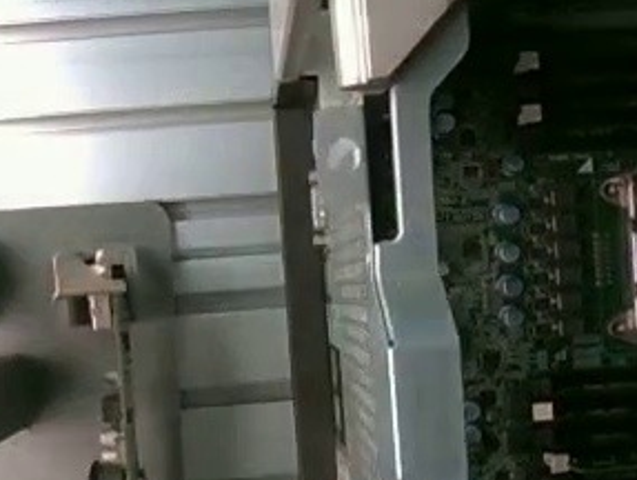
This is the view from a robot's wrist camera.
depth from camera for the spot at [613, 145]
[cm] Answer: approx. 36.3 cm
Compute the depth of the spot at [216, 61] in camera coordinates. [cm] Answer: approx. 36.9 cm
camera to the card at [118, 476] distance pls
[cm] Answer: approx. 28.6 cm
